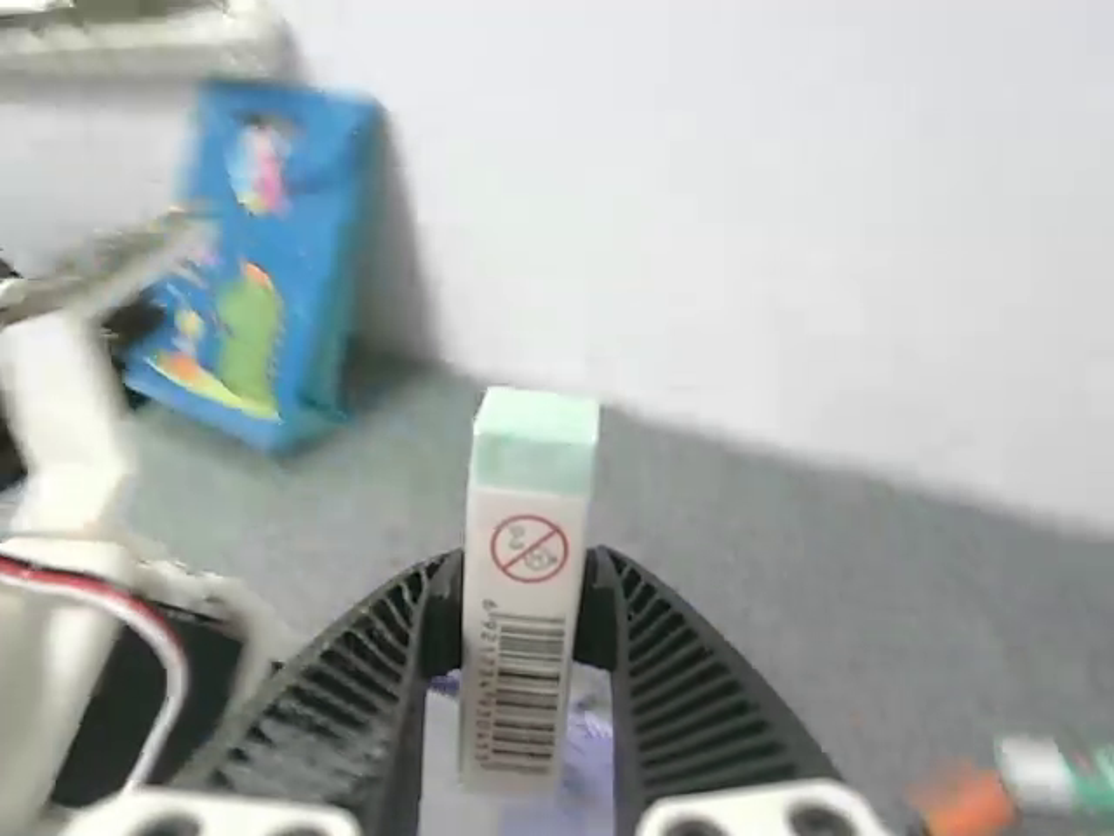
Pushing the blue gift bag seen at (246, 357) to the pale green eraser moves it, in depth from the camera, closer
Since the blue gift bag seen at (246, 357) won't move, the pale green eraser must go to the left in the image to meet it.
